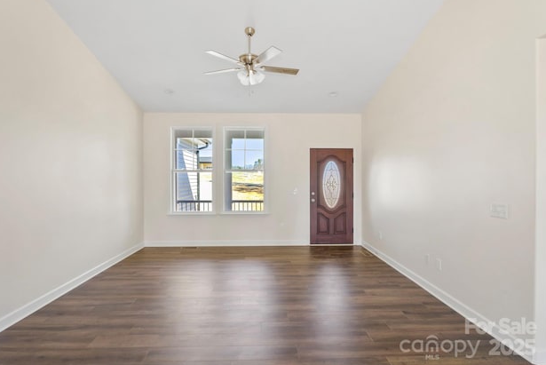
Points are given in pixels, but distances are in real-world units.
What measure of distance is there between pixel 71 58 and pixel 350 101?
4.43 metres

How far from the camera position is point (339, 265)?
14.1 ft

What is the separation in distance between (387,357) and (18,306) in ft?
11.2

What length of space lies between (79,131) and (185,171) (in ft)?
7.65

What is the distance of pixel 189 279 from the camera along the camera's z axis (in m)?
3.67

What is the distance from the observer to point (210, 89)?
4.66 m

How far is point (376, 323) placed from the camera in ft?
8.19

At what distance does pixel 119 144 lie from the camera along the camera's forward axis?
14.9 feet

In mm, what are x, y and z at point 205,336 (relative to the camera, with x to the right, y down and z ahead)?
(-588, 1340, 2307)

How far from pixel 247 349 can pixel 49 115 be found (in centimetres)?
324

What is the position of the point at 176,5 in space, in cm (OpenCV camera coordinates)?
(-113, -207, 307)

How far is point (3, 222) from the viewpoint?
7.95 ft

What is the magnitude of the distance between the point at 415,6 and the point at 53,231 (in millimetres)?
4927

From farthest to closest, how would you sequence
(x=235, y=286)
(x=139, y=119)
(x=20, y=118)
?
(x=139, y=119), (x=235, y=286), (x=20, y=118)

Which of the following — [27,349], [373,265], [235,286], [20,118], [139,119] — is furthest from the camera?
[139,119]

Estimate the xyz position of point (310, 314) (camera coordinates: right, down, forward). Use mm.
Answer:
(375, 1327, 2654)

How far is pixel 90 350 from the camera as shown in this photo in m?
2.13

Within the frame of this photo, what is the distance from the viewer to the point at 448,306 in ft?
9.27

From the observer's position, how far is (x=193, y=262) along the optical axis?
4445 millimetres

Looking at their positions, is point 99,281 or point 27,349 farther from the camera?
point 99,281

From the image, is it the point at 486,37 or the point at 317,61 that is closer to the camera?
the point at 486,37

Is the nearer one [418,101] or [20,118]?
[20,118]

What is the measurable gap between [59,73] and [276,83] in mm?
2979
